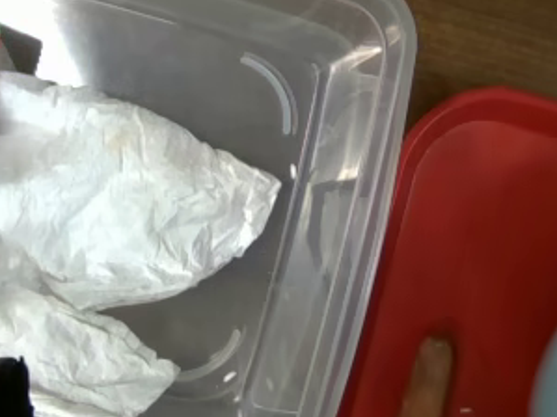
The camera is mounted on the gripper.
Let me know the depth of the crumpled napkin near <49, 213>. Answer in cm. Approximately 23.5 cm
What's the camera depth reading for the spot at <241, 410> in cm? Approximately 27.9 cm
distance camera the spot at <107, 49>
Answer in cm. Approximately 25.7 cm
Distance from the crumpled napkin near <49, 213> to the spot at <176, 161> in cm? Approximately 5.1 cm
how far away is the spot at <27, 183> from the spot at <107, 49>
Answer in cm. Approximately 6.6 cm
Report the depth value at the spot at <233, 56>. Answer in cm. Approximately 26.1 cm
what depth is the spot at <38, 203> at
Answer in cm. Approximately 23.4 cm
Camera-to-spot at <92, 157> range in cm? Approximately 23.6 cm
